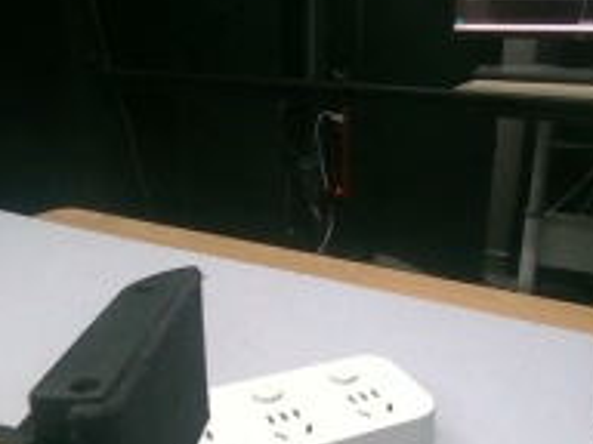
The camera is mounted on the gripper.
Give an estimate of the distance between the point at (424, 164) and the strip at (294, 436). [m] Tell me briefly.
Roughly 1.97 meters in a straight line.

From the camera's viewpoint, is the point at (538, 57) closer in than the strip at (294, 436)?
no

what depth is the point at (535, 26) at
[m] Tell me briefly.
Approximately 1.67 meters.

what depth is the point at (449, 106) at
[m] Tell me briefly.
1.22 meters, roughly.

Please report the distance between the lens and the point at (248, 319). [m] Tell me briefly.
Roughly 0.49 meters.

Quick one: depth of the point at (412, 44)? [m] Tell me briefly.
2.21 meters, roughly.

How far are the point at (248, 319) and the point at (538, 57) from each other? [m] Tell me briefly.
It's about 1.58 meters.

